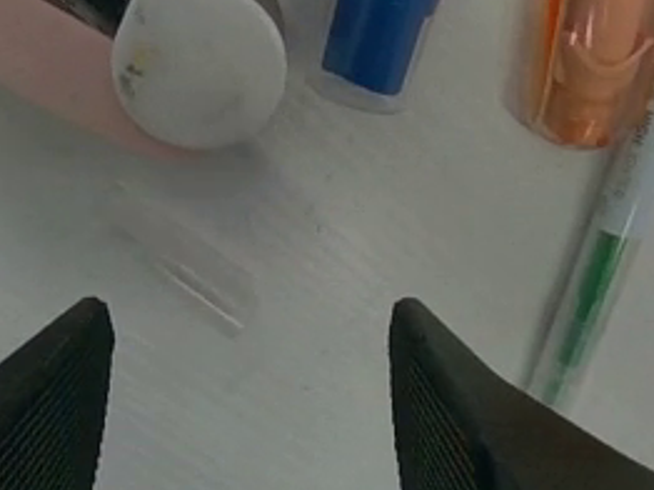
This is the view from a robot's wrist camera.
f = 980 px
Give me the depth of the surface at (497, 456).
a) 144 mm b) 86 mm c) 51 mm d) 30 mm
b) 86 mm
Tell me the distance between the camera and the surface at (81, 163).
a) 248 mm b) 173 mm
b) 173 mm
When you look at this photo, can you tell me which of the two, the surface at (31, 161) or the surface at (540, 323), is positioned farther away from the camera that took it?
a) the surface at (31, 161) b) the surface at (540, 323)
b) the surface at (540, 323)
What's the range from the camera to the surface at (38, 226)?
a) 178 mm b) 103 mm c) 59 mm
a) 178 mm
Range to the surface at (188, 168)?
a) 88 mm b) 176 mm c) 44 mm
b) 176 mm
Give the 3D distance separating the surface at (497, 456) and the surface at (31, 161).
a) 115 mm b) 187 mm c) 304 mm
a) 115 mm
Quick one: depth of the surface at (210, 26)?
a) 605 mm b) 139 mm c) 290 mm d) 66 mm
b) 139 mm
